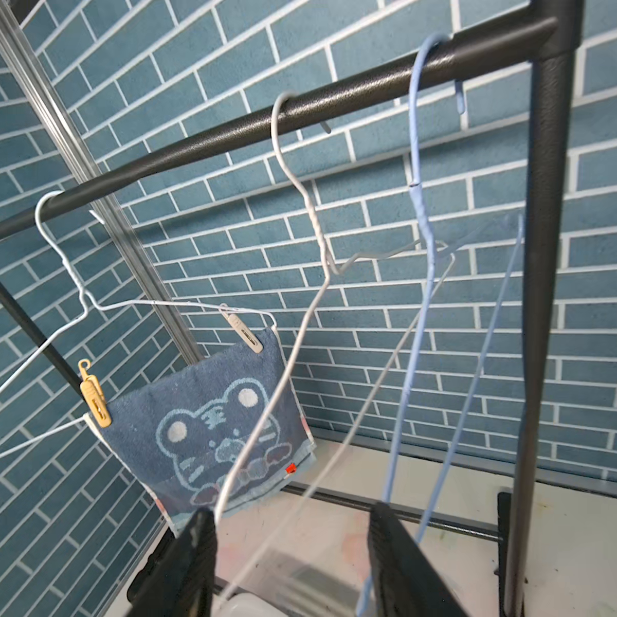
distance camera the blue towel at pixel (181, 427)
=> approximately 18.1 in
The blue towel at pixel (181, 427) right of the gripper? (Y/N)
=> N
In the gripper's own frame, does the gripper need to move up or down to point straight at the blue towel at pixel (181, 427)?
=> down
